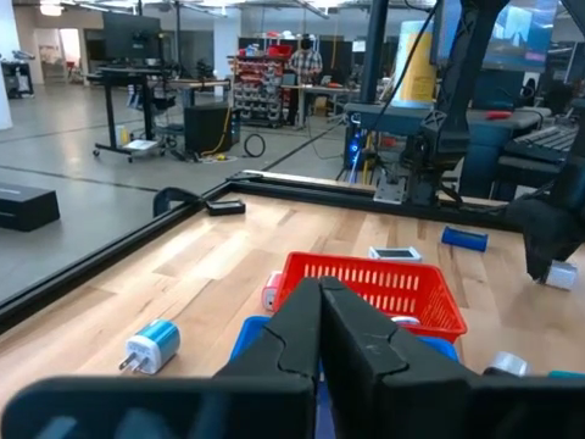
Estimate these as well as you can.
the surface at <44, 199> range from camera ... 2.58 meters
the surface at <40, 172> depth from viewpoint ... 3.58 meters
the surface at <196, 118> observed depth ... 4.08 meters
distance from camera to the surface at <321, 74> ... 5.09 meters
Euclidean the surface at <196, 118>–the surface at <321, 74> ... 1.87 meters
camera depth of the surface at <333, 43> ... 4.97 meters
